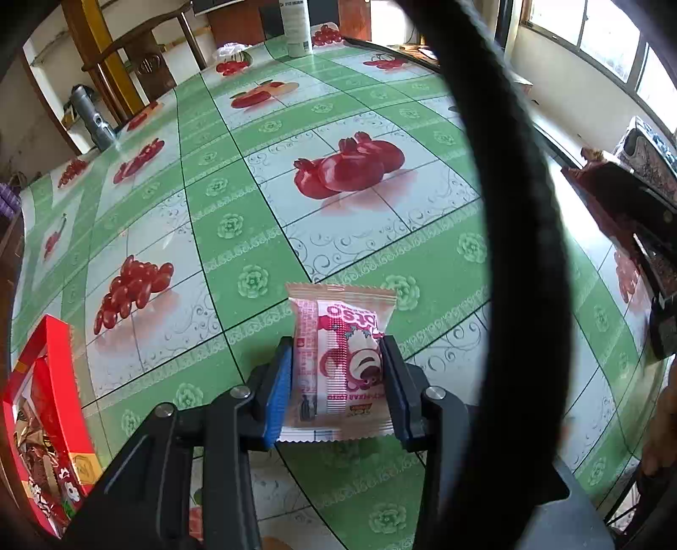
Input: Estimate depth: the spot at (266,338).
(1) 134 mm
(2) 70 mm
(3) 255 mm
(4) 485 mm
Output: 1
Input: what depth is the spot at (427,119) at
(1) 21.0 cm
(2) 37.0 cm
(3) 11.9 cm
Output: 1
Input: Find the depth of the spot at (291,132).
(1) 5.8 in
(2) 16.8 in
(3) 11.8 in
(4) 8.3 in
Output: 4
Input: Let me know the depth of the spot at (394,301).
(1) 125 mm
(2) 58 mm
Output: 1
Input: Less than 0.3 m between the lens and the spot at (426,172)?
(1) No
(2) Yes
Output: 2
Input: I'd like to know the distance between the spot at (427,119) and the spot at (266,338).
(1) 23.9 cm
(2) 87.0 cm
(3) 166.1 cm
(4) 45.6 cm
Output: 1
